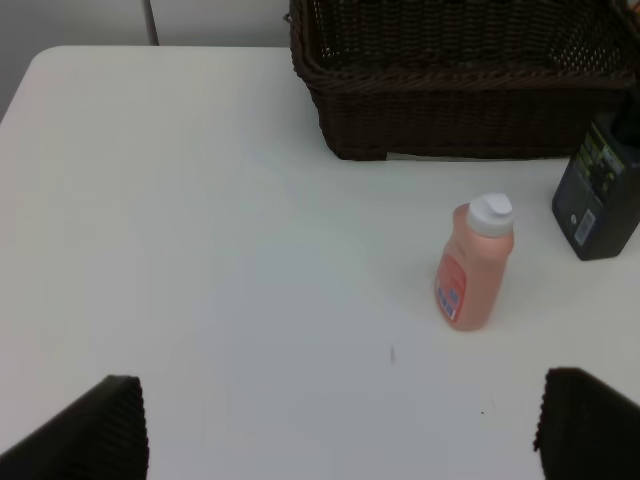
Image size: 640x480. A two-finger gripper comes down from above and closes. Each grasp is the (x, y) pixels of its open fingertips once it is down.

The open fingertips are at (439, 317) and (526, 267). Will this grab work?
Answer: No

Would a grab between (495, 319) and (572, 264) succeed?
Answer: No

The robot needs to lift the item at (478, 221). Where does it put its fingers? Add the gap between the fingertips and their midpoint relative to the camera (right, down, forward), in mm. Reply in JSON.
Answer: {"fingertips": [[433, 249], [526, 218]], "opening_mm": 69, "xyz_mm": [103, -2, 390]}

